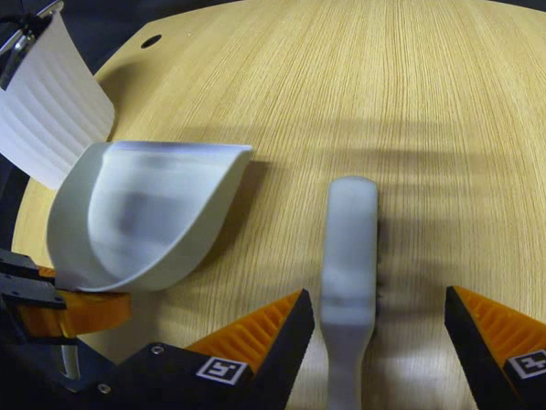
(1) in the picture how much farther away the spot at pixel <326, 113> is than the spot at pixel <430, 366>
I need it in cm.
Solution: 11.2 centimeters
(2) Which object has the greater depth, the spot at pixel <323, 53> or the spot at pixel <490, 290>?
Solution: the spot at pixel <323, 53>
(3) Estimate how far from the lens the spot at pixel <316, 262> is. I need it in cm.
Solution: 23.0 centimeters
(4) What depth does the camera see the spot at pixel <426, 125> at (cm)?
Solution: 24.4 centimeters
(5) camera to the spot at pixel <540, 190> distance pls
I need it in cm.
Solution: 18.3 centimeters
